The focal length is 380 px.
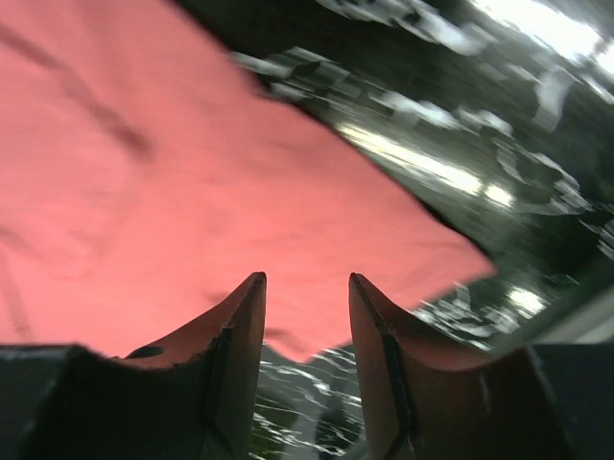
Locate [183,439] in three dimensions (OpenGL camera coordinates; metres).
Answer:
(-0.021, -0.034, -0.062)

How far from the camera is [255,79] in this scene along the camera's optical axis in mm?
179

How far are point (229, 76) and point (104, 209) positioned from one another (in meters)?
0.142

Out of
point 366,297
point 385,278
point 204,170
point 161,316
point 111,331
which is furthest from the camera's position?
point 111,331

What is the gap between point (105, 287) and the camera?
12.92 inches

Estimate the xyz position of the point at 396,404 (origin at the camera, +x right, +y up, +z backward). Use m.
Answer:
(0.017, -0.033, -0.072)

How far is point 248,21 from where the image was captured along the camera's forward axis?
0.533 ft

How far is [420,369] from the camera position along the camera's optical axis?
0.191 feet

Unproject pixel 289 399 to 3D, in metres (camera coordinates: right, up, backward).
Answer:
(-0.023, -0.177, -0.400)

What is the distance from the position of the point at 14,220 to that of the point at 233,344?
0.298 m

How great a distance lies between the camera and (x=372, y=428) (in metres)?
0.100

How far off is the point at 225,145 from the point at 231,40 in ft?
0.172

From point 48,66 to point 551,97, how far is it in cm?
24.1

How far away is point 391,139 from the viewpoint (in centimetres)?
18.4

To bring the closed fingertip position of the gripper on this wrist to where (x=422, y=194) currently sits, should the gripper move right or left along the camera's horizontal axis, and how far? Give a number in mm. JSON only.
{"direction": "right", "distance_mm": 61}

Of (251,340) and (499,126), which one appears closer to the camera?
(251,340)

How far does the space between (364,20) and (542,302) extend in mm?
195

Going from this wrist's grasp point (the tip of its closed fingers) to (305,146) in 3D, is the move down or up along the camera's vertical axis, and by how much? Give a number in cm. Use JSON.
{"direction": "up", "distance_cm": 6.4}

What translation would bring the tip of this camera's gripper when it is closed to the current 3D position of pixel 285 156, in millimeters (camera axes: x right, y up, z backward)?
(-11, 60, -46)

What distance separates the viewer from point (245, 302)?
11.1 cm

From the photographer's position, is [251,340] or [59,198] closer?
[251,340]

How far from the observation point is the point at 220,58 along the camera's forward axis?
0.574 ft

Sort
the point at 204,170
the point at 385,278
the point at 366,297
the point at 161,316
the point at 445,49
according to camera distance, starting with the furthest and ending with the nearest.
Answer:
the point at 161,316, the point at 385,278, the point at 204,170, the point at 445,49, the point at 366,297

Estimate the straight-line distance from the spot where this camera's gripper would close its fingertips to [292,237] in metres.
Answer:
0.088

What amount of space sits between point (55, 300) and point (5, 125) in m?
0.205

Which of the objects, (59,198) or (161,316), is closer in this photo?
(59,198)

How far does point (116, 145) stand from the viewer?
0.215 m
